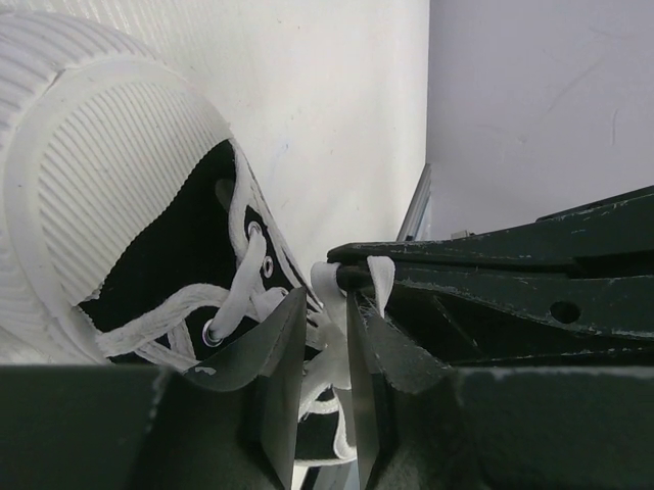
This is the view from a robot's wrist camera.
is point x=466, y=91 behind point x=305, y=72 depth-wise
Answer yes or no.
Yes.
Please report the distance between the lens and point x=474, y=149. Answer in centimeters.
The distance between the camera and point x=474, y=149 comes out to 77.0 cm.
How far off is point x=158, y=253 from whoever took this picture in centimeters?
The distance from the camera to point x=158, y=253 is 11.1 cm.
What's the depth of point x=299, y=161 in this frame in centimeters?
The depth of point x=299, y=161 is 27.7 cm.
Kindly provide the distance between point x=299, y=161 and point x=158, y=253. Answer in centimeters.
Point x=158, y=253 lies at a distance from point x=299, y=161 of about 17.9 cm.
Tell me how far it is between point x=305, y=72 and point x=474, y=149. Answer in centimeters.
Between point x=305, y=72 and point x=474, y=149, the distance is 59.2 cm.
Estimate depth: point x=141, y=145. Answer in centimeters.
Point x=141, y=145 is at a depth of 10.2 cm.
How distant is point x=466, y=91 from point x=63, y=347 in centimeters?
Between point x=63, y=347 and point x=466, y=91, the distance is 73.8 cm.
